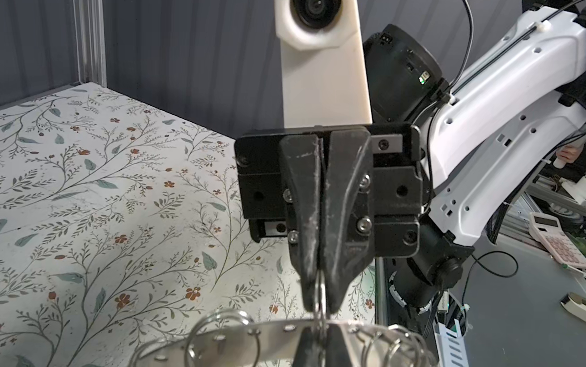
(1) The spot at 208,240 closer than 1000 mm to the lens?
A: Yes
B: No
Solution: A
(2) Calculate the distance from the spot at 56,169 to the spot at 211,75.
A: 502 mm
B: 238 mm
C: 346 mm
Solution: C
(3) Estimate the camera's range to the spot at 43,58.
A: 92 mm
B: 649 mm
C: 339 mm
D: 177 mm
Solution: B
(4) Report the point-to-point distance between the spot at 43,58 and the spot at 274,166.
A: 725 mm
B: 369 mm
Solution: A
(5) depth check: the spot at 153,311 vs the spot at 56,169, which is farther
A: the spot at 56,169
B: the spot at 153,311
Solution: A
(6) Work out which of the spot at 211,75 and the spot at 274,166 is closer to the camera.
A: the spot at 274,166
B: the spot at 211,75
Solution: A
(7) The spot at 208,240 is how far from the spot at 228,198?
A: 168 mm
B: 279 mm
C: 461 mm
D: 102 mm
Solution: D
